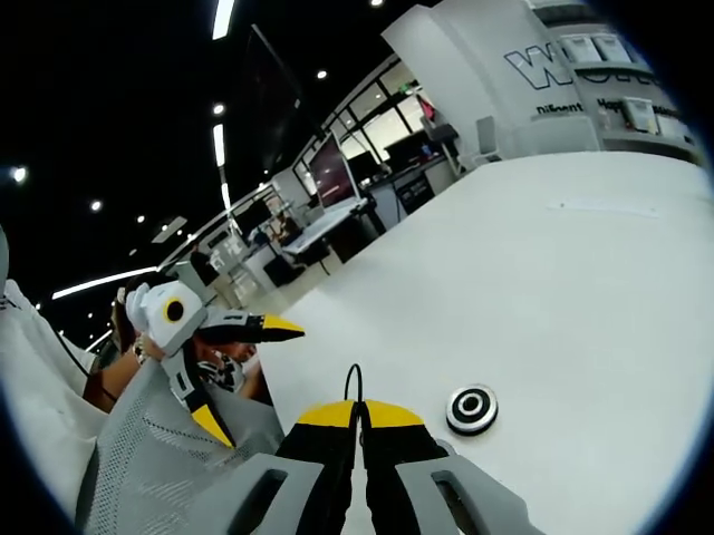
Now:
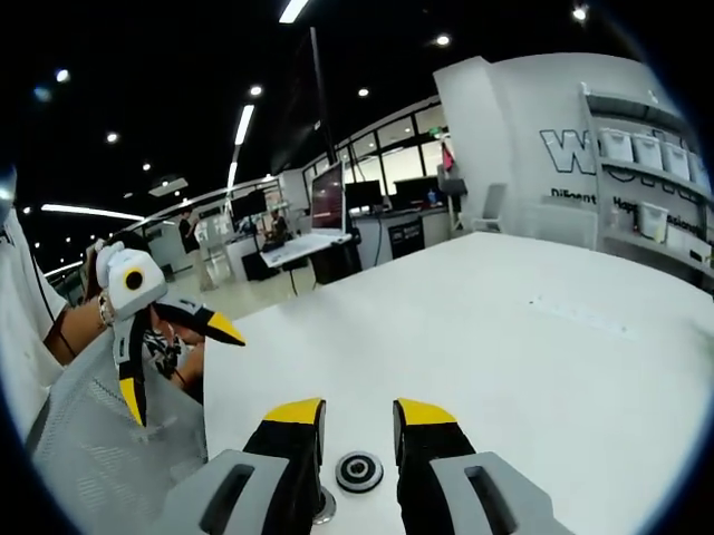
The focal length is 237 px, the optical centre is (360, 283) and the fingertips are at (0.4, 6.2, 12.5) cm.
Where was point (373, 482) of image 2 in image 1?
[488, 418]
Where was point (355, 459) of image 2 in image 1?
[466, 394]
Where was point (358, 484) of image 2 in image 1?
[473, 423]
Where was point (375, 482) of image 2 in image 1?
[490, 418]
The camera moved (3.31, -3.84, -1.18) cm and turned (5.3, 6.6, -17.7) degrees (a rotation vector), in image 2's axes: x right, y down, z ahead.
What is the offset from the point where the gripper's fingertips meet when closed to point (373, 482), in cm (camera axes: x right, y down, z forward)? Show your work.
In image 1: (488, 418)
Lens distortion: too large to triangulate
Estimated depth ≈ 14.9 cm
Right of the camera ≈ 1.1 cm
Down from the camera ≈ 16.9 cm
From the fingertips = (right, down, depth) - fingertips = (1.1, 16.9, 14.9) - (0.4, 6.2, 12.5) = (0.7, 10.7, 2.4) cm
Between the fingers? no
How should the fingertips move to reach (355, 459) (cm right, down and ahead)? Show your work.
In image 1: (466, 394)
Lens distortion: too large to triangulate
Estimated depth ≈ 17.3 cm
Right of the camera ≈ -0.4 cm
Down from the camera ≈ 16.1 cm
From the fingertips = (right, down, depth) - fingertips = (-0.4, 16.1, 17.3) - (0.4, 6.2, 12.5) = (-0.8, 9.9, 4.8) cm
Between the fingers? no
